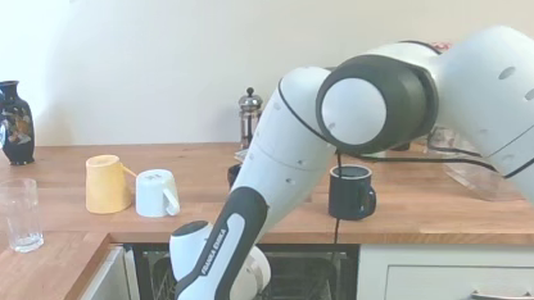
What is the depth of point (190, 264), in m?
0.863
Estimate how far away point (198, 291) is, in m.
0.754
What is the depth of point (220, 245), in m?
0.719
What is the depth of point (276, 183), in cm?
68.0
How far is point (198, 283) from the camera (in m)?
0.754
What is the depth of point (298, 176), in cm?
67.7
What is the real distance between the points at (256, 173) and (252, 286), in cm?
20.6
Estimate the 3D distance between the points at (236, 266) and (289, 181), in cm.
14.0
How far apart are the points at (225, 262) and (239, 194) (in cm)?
10.2
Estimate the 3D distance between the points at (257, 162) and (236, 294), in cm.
20.6
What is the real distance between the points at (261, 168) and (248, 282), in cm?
20.4
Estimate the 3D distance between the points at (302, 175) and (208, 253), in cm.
17.3
